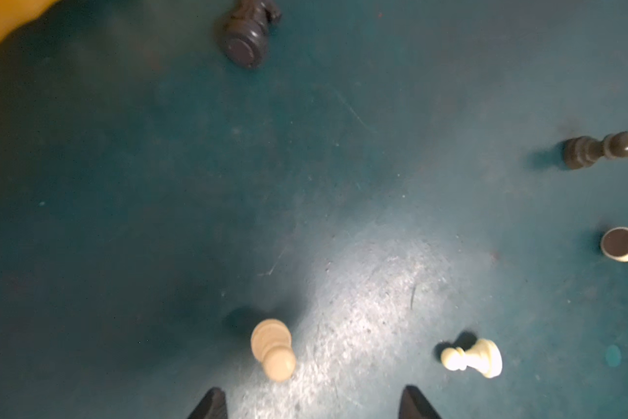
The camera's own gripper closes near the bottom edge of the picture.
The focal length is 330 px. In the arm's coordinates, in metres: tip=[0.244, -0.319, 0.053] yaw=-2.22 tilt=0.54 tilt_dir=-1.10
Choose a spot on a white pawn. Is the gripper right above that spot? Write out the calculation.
White pawn: at (483, 358)
Where the gripper would land: (286, 360)
Offset right in the picture ≈ 0.088 m
Offset up in the picture ≈ -0.005 m
Picture right, in the arm's axes = (cos(yaw), sin(yaw)) = (cos(-2.22), sin(-2.22)) = (-0.605, -0.797)
Picture up, in the arm's axes = (-sin(yaw), cos(yaw)) = (0.797, -0.605)
Move = offset right * picture right + offset up * picture up = 0.088 * (-0.605, -0.797) + (-0.005) * (0.797, -0.605) = (-0.057, -0.067) m
Target = tip + move = (0.244, -0.319) + (-0.057, -0.067) = (0.187, -0.386) m
Length of the move = sqrt((-0.057)^2 + (-0.067)^2) = 0.088 m
Lined up (within 0.02 m)? 0.088 >= 0.02, so no
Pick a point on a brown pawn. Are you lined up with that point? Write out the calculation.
Brown pawn: at (585, 150)
Where the gripper would land: (286, 360)
Offset right in the picture ≈ 0.145 m
Offset up in the picture ≈ 0.085 m
Picture right, in the arm's axes = (cos(yaw), sin(yaw)) = (cos(-2.22), sin(-2.22)) = (-0.605, -0.797)
Picture up, in the arm's axes = (-sin(yaw), cos(yaw)) = (0.797, -0.605)
Move = offset right * picture right + offset up * picture up = 0.145 * (-0.605, -0.797) + 0.085 * (0.797, -0.605) = (-0.020, -0.167) m
Target = tip + move = (0.244, -0.319) + (-0.020, -0.167) = (0.224, -0.486) m
Length of the move = sqrt((-0.020)^2 + (-0.167)^2) = 0.168 m
Lined up (within 0.02 m)? 0.168 >= 0.02, so no
